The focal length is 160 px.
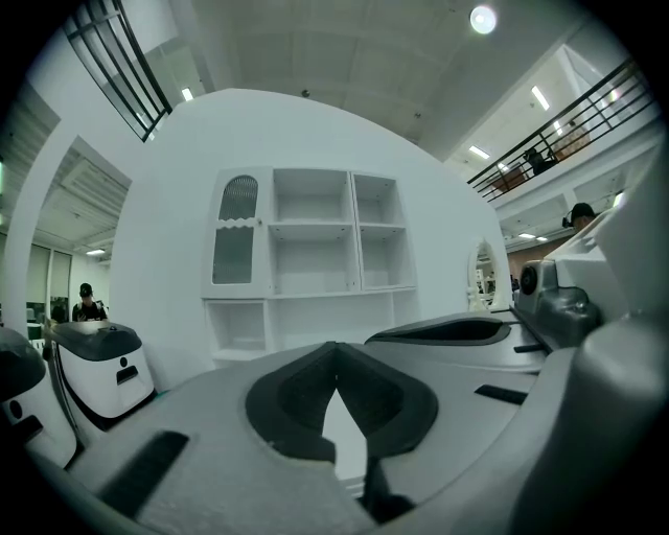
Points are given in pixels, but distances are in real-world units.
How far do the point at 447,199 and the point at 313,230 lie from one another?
4.369ft

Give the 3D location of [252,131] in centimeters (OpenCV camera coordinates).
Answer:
(-70.4, -113.6, 100.1)

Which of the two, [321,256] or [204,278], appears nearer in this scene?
[204,278]

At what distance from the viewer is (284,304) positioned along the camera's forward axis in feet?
2.719

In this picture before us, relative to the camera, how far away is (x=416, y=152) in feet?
4.241

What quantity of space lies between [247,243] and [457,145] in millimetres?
5110

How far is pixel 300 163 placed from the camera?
100.9 centimetres

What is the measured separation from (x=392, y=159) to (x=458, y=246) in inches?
37.20

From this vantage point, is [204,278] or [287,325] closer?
[204,278]

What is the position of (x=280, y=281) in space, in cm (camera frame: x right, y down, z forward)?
(-30.6, 9.0, 84.5)

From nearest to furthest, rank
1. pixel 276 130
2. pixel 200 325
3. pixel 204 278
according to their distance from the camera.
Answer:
pixel 204 278
pixel 200 325
pixel 276 130

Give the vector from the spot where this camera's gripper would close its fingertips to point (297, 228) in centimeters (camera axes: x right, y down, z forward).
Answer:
(-18.8, -22.8, 60.7)

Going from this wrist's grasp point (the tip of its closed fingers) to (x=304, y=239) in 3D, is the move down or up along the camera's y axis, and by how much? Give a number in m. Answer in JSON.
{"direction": "up", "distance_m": 0.199}

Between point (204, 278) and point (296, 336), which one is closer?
point (204, 278)

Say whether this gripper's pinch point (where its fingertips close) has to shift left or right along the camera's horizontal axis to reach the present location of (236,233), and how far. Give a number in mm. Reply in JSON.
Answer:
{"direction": "left", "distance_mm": 439}

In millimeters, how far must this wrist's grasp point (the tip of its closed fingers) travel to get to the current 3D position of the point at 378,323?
891

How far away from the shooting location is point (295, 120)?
1094 mm

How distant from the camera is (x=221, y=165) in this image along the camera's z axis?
0.905 m

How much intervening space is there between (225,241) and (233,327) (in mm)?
471

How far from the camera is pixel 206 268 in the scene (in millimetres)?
564

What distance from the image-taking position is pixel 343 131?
3.801 feet

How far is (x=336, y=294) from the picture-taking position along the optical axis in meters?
0.670

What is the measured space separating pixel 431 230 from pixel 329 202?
80.6cm

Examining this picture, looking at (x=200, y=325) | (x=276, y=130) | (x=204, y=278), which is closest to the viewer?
(x=204, y=278)

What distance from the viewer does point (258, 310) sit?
31.01 inches

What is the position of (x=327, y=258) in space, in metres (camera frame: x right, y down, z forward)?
(-0.048, -0.040, 0.916)

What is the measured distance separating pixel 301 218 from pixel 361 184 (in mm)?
412
